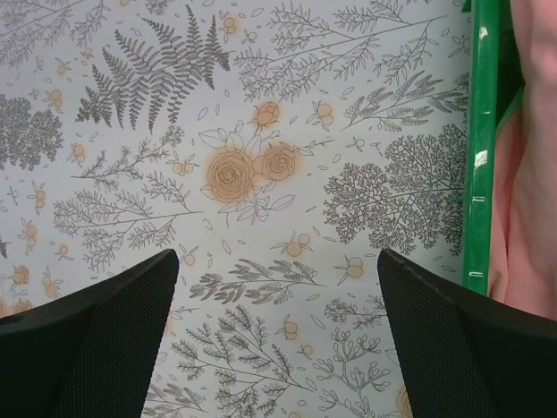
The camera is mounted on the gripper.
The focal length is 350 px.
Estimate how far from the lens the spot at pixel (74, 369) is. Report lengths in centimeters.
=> around 7.5 cm
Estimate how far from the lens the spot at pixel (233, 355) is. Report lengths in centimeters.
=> around 27.9 cm
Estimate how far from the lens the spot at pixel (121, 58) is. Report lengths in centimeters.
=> around 31.2 cm
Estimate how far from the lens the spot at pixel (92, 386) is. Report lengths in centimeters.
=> around 8.2 cm
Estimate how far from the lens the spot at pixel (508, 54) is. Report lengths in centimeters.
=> around 20.1 cm
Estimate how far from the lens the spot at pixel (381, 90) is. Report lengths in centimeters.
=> around 25.2 cm
